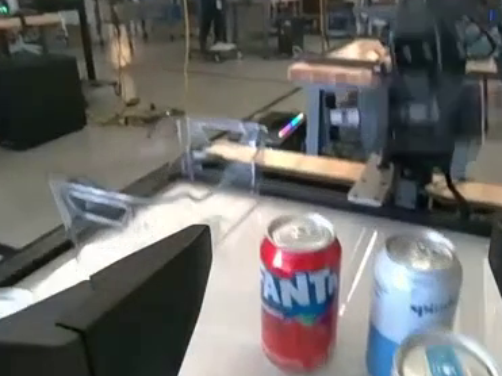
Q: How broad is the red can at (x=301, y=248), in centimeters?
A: 6.2
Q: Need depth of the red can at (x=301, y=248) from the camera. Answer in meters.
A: 0.331
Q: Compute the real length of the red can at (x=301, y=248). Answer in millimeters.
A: 132
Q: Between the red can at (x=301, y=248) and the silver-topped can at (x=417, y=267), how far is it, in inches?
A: 3.4
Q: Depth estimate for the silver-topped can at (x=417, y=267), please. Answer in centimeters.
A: 31.0
